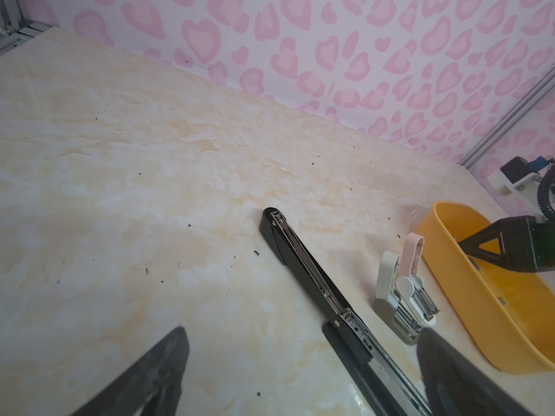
Must the jaws be moved left so they line up with the stapler at pixel x=400, y=315? True or false?
false
Advance the TCP 0.3 m along its approach direction: would it remain short of the stapler at pixel x=400, y=315? True or false?
false
